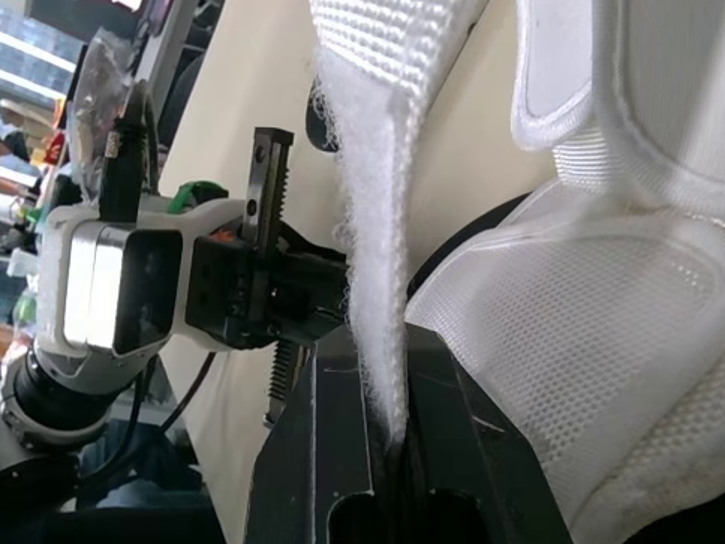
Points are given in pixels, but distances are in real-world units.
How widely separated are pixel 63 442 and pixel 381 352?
33.2 centimetres

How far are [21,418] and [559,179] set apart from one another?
12.16 inches

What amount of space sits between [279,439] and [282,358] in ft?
0.66

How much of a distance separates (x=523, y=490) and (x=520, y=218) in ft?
0.42

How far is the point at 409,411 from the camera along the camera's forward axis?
69 millimetres

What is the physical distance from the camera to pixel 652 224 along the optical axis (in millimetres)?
129

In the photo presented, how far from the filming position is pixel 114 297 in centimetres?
18.5

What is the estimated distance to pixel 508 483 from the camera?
0.204 ft

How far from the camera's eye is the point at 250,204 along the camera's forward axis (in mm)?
231

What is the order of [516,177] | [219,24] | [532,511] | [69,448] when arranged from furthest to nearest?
[219,24], [69,448], [516,177], [532,511]

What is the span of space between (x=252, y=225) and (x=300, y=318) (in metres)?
0.04

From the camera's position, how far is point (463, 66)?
0.26 m

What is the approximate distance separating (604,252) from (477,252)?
0.157 feet

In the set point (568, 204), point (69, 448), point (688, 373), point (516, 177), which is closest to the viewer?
point (688, 373)

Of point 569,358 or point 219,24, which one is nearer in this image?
point 569,358

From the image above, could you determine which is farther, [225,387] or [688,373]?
[225,387]

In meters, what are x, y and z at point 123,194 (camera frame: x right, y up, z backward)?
(-0.086, 0.028, -0.208)

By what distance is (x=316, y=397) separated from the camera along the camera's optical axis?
0.224ft

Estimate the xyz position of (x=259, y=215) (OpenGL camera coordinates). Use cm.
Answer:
(-3.9, 2.1, -22.5)

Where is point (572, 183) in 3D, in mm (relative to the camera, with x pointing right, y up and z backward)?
(57, 24, -164)

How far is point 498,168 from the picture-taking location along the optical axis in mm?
222

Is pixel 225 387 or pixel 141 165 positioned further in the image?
pixel 225 387

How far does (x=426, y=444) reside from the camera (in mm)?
63
